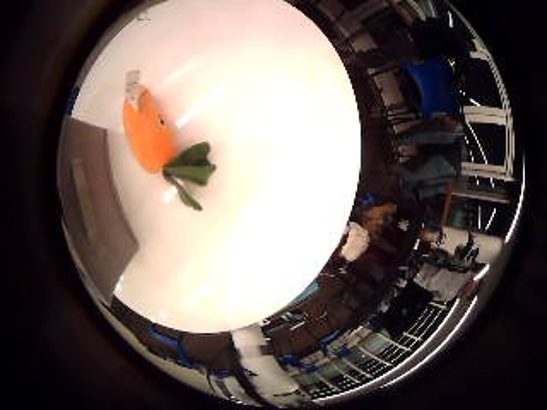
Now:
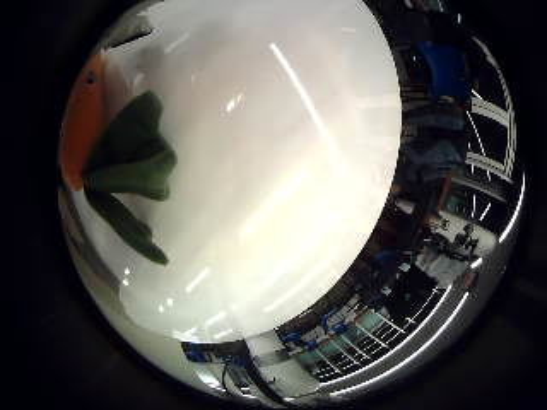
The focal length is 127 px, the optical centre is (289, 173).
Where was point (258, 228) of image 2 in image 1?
[247, 207]
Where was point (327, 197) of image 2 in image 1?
[288, 195]
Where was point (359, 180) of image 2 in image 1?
[314, 188]
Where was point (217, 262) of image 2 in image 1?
[222, 225]
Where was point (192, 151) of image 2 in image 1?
[220, 166]
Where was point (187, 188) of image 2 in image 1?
[215, 182]
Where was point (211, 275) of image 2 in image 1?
[216, 236]
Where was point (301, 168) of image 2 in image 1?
[270, 177]
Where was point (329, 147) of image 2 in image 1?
[286, 167]
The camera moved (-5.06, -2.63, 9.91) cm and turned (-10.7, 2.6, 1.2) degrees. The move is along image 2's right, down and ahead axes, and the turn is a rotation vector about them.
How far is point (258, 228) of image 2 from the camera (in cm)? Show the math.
In image 1: (247, 207)
Lens distortion: small
With the camera's turn undone = (247, 207) rotated by (10.7, -2.6, -1.2) degrees = (242, 184)
Parallax in y = 184 − 228 = -44 px
Pixels from centre = 184 − 173 = 11 px
Depth = (focal length × move down − pixels from centre × move ahead) / parallax = (127 × (-2.63) − 11 × 9.91) / (-44) = (-334.01 − 109.01) / (-44) = -443.02 / (-44) = 10.1 cm
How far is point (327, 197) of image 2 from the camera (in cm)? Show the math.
In image 1: (288, 195)
Lens distortion: small
With the camera's turn undone = (288, 195) rotated by (10.7, -2.6, -1.2) degrees = (282, 171)
Parallax in x = 282 − 327 = -45 px
Pixels from centre = 282 − 289 = -7 px
Depth = (focal length × move right − pixels from centre × move ahead) / parallax = (127 × (-5.06) − (-7) × 9.91) / (-45) = (-642.62 − (-69.37)) / (-45) = -573.25 / (-45) = 12.7 cm
